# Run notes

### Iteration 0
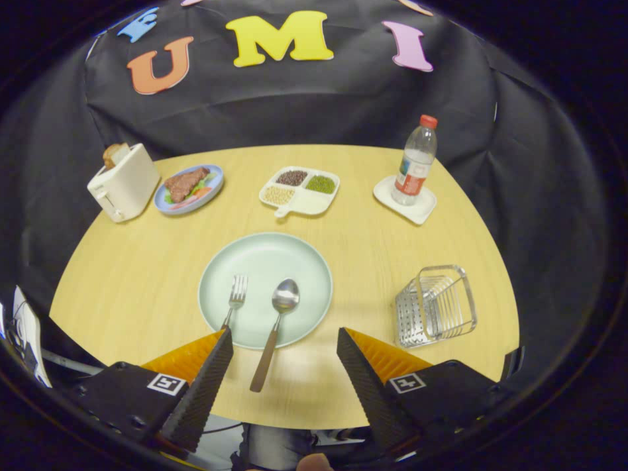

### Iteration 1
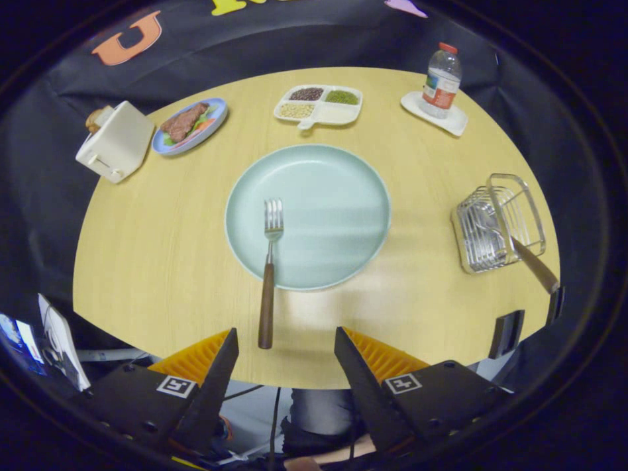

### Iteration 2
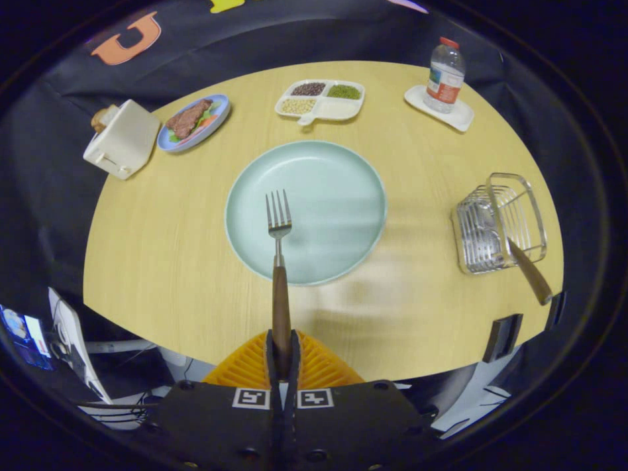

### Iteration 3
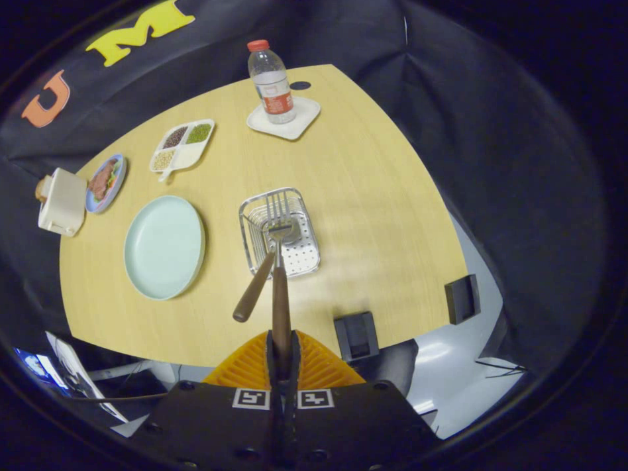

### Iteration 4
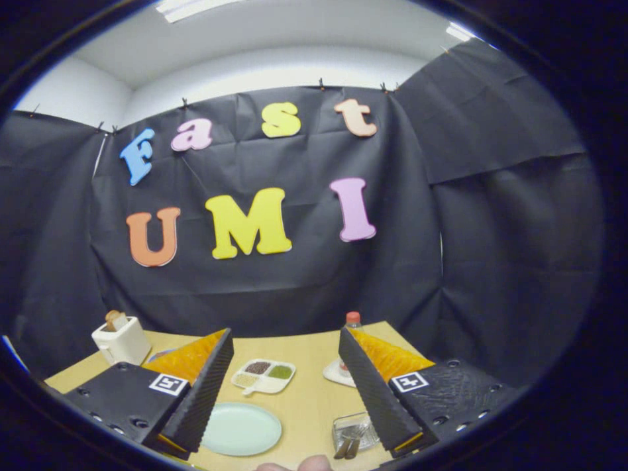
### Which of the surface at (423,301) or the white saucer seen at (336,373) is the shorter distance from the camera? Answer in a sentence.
Of the surface at (423,301) and the white saucer seen at (336,373), the shallower in depth is the white saucer seen at (336,373).

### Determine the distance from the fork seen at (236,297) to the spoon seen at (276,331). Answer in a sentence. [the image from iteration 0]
Measured point to point, the fork seen at (236,297) and the spoon seen at (276,331) are 8.7 cm apart.

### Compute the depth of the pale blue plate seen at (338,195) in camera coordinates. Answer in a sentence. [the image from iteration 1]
The camera is separated from the pale blue plate seen at (338,195) by 26.9 cm.

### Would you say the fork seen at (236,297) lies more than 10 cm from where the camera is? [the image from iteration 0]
Yep.

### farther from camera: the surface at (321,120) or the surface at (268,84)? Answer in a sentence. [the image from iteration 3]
Given the surface at (321,120) and the surface at (268,84), the farther one from the lens is the surface at (321,120).

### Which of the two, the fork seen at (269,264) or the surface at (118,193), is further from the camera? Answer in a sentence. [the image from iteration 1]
Of the fork seen at (269,264) and the surface at (118,193), the one farther from the camera is the surface at (118,193).

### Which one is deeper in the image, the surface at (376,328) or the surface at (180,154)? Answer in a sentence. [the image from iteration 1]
Measured from the camera, the farther of the surface at (180,154) and the surface at (376,328) is the surface at (180,154).

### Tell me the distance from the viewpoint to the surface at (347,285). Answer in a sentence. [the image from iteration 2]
The z-distance from the camera to the surface at (347,285) is 24.2 cm.

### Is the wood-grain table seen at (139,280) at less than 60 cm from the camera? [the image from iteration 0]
Yep.

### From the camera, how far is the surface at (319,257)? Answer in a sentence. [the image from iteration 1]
The scene depth at the surface at (319,257) is 24.6 cm.

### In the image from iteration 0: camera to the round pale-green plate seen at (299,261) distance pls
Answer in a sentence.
The depth of the round pale-green plate seen at (299,261) is 33.9 cm.

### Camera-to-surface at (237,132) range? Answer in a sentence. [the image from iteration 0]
The scene depth at the surface at (237,132) is 66.6 cm.

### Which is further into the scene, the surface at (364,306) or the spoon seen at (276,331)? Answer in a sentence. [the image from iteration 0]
Of the surface at (364,306) and the spoon seen at (276,331), the more remote from the camera is the surface at (364,306).

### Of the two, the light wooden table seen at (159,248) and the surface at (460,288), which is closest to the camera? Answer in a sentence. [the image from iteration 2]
Of the two, the light wooden table seen at (159,248) and the surface at (460,288), the one nearest the camera is the surface at (460,288).

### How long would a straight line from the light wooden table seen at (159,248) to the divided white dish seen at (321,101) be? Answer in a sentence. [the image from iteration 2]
A string stretched from the light wooden table seen at (159,248) to the divided white dish seen at (321,101) would measure 43.0 cm.

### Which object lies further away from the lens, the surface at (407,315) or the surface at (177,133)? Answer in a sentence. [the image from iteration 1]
Of the surface at (407,315) and the surface at (177,133), the one with the larger depth is the surface at (177,133).

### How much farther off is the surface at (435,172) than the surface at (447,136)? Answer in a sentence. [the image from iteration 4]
The depth of the surface at (435,172) minus the depth of the surface at (447,136) comes out to 12.8 cm.

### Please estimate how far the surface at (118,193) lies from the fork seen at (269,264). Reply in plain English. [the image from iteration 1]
Straight-line distance, the surface at (118,193) to the fork seen at (269,264): 46.8 cm.

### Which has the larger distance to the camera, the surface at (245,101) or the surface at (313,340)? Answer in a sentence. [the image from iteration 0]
Between the surface at (245,101) and the surface at (313,340), the one lying at greater depth is the surface at (245,101).

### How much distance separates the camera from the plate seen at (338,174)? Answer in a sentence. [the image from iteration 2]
The plate seen at (338,174) lies at roughly 27.8 cm from the camera.

